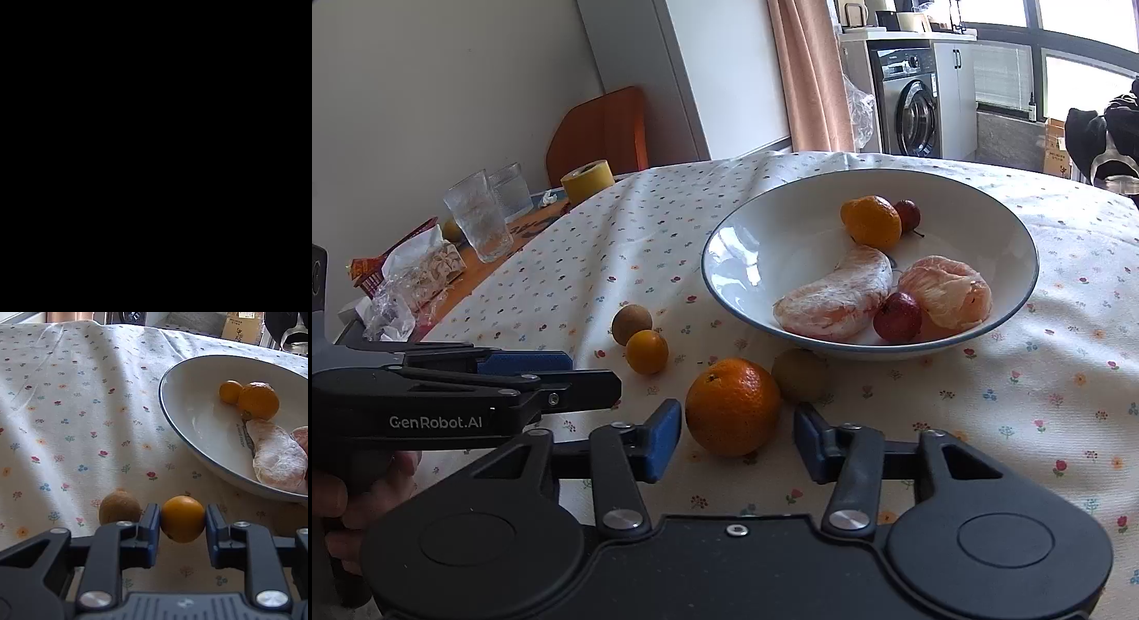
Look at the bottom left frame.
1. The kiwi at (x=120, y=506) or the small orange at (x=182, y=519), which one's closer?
The small orange.
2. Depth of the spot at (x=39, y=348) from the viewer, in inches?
Roughly 13.8 in.
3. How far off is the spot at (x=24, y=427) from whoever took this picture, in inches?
Roughly 9.2 in.
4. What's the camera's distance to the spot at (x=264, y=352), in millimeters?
Roughly 449 mm.
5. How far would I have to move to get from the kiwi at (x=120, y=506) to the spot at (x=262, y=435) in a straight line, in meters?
Roughly 0.140 m.
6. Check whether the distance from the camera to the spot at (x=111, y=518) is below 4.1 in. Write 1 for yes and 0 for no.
0
